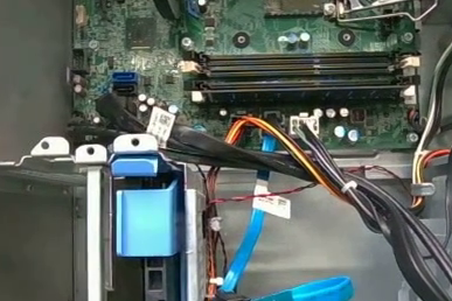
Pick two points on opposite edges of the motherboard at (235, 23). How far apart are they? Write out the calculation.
Real size ≈ 24.1 cm
Opposite edges: (75, 23), (415, 23)
Size in pixels = 415 - 75 = 340 px
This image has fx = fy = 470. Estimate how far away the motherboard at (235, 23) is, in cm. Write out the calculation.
Depth = focal length · real size / size in pixels = 470 · 24.1 / 340 = 33.3 cm
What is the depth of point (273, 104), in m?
0.318
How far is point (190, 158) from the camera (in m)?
0.262
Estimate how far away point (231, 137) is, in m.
0.284
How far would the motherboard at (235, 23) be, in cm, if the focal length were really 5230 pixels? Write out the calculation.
Depth = focal length · real size / size in pixels = 5230 · 24.1 / 340 = 370.7 cm
